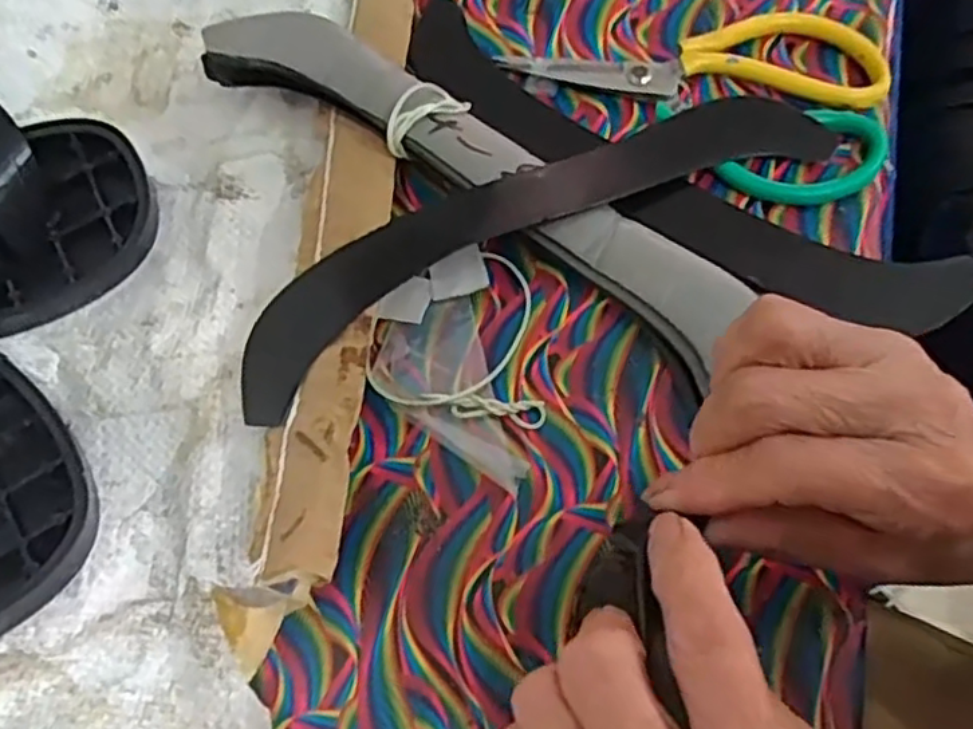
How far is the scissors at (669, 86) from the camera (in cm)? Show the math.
Opposite edges: (496, 63), (888, 63)
Actual size across the view: about 19.2 cm
Size in the image = 888 - 496 = 392 px
Focal length: about 790 px
Distance = focal length * actual size / size in the image = 790 * 19.2 / 392 = 38.7 cm
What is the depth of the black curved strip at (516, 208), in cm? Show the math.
Opposite edges: (241, 392), (803, 114)
Actual size across the view: about 28.5 cm
Size in the image = sqrt((803 - 241)^2 + (392 - 114)^2) = 627 px
Distance = focal length * actual size / size in the image = 790 * 28.5 / 627 = 35.9 cm
